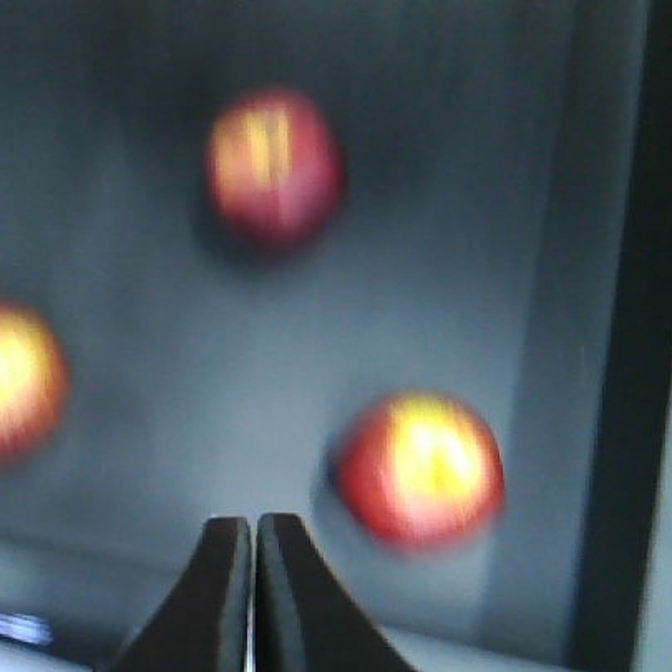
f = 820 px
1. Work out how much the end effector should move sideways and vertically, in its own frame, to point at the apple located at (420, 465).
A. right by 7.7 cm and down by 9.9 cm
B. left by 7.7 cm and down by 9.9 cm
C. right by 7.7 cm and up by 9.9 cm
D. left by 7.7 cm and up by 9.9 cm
A
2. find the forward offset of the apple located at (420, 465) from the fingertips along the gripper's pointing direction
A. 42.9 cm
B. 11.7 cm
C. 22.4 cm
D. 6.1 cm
C
